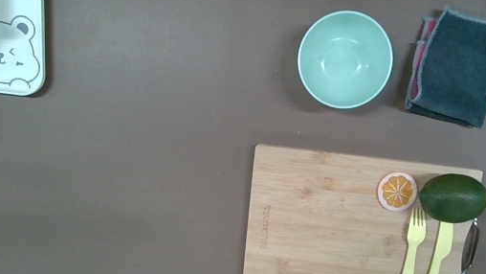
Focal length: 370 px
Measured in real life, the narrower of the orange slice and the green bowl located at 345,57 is the orange slice.
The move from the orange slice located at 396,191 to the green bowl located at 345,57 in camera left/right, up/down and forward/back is 7.8 cm left, 18.5 cm up and 2.7 cm back.
